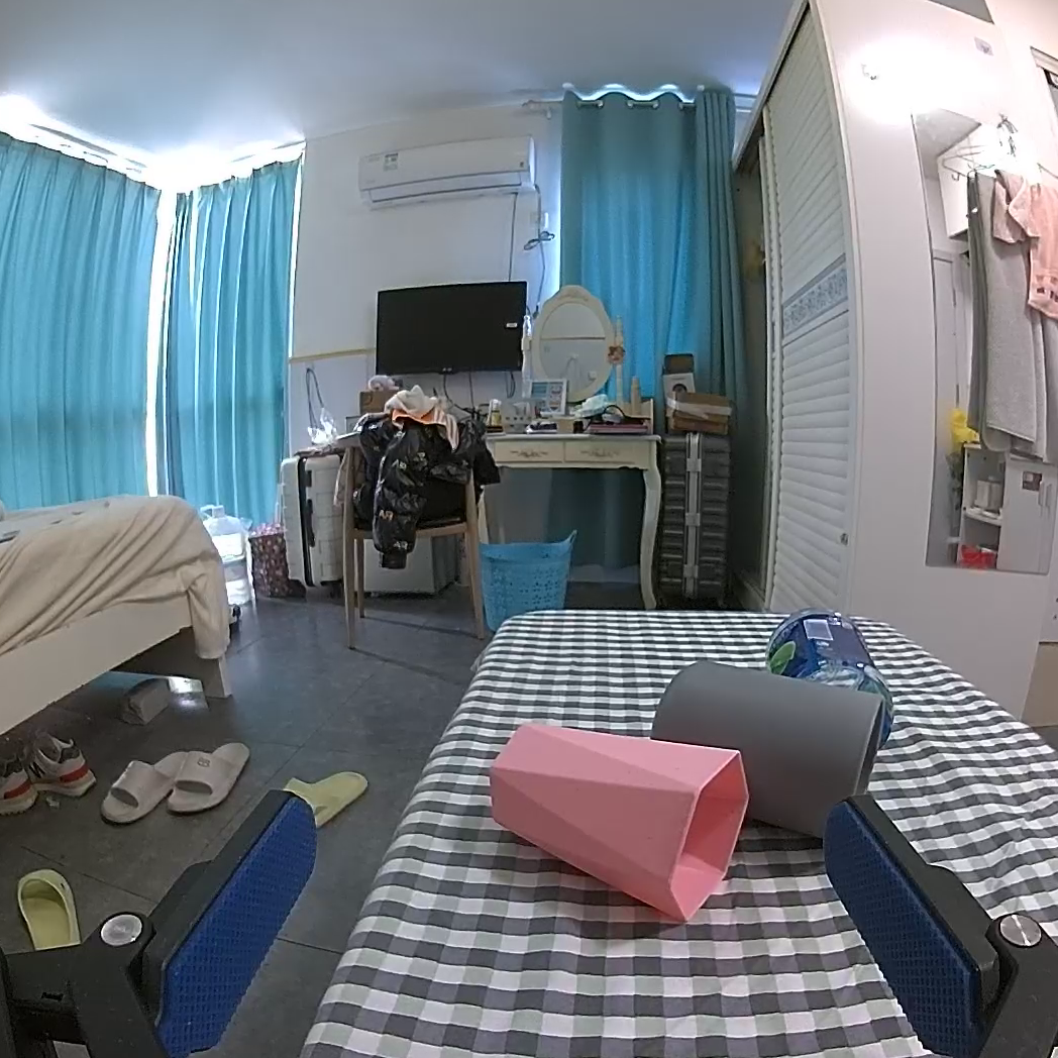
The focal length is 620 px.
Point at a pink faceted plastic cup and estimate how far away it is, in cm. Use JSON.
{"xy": [649, 816], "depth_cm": 21.0}
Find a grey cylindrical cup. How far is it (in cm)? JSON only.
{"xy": [806, 739], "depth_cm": 24.7}
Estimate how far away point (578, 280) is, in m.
2.56
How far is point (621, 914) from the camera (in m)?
0.22
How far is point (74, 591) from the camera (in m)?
1.02
